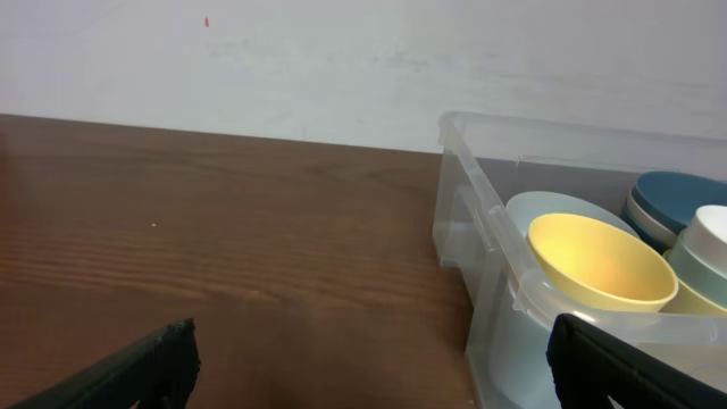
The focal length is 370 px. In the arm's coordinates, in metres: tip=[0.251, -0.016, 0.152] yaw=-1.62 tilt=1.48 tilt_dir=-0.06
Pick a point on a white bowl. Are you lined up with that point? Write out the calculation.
White bowl: pixel (705, 232)
Where the gripper would land if lowered straight down: below the image
Gap right in the image: about 0.225 m
Gap up in the image: about 0.130 m
Image right, in the arm's axes = (cos(yaw), sin(yaw)) = (cos(-1.62), sin(-1.62)) = (-0.049, -0.999)
Image up, in the arm's axes = (-sin(yaw), cos(yaw)) = (0.999, -0.049)
Move = gap right * image right + gap up * image up = 0.225 * (-0.049, -0.999) + 0.130 * (0.999, -0.049) = (0.119, -0.231) m
Goal = tip + move = (0.251, -0.016) + (0.119, -0.231) = (0.370, -0.247) m
Length of the move = sqrt(0.119^2 + (-0.231)^2) = 0.260 m
Lined up (within 0.02 m)? 0.260 >= 0.02, so no
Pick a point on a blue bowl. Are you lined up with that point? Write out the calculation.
Blue bowl: pixel (670, 193)
Where the gripper would land if lowered straight down: below the image
Gap right in the image: about 0.298 m
Gap up in the image: about 0.239 m
Image right, in the arm's axes = (cos(yaw), sin(yaw)) = (cos(-1.62), sin(-1.62)) = (-0.049, -0.999)
Image up, in the arm's axes = (-sin(yaw), cos(yaw)) = (0.999, -0.049)
Move = gap right * image right + gap up * image up = 0.298 * (-0.049, -0.999) + 0.239 * (0.999, -0.049) = (0.224, -0.309) m
Goal = tip + move = (0.251, -0.016) + (0.224, -0.309) = (0.475, -0.325) m
Length of the move = sqrt(0.224^2 + (-0.309)^2) = 0.382 m
Lined up (within 0.02 m)? 0.382 >= 0.02, so no
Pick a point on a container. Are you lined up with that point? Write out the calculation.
Container: pixel (511, 157)
Where the gripper would land if lowered straight down: below the image
Gap right in the image: about 0.156 m
Gap up in the image: about 0.285 m
Image right, in the arm's axes = (cos(yaw), sin(yaw)) = (cos(-1.62), sin(-1.62)) = (-0.049, -0.999)
Image up, in the arm's axes = (-sin(yaw), cos(yaw)) = (0.999, -0.049)
Move = gap right * image right + gap up * image up = 0.156 * (-0.049, -0.999) + 0.285 * (0.999, -0.049) = (0.277, -0.170) m
Goal = tip + move = (0.251, -0.016) + (0.277, -0.170) = (0.528, -0.186) m
Length of the move = sqrt(0.277^2 + (-0.170)^2) = 0.325 m
Lined up (within 0.02 m)? 0.325 >= 0.02, so no
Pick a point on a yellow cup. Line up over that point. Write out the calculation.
Yellow cup: pixel (599, 263)
Where the gripper would land if lowered straight down: below the image
Gap right in the image: about 0.155 m
Gap up in the image: about 0.115 m
Image right, in the arm's axes = (cos(yaw), sin(yaw)) = (cos(-1.62), sin(-1.62)) = (-0.049, -0.999)
Image up, in the arm's axes = (-sin(yaw), cos(yaw)) = (0.999, -0.049)
Move = gap right * image right + gap up * image up = 0.155 * (-0.049, -0.999) + 0.115 * (0.999, -0.049) = (0.107, -0.160) m
Goal = tip + move = (0.251, -0.016) + (0.107, -0.160) = (0.358, -0.176) m
Length of the move = sqrt(0.107^2 + (-0.160)^2) = 0.192 m
Already lined up (within 0.02 m)? 0.192 >= 0.02, so no
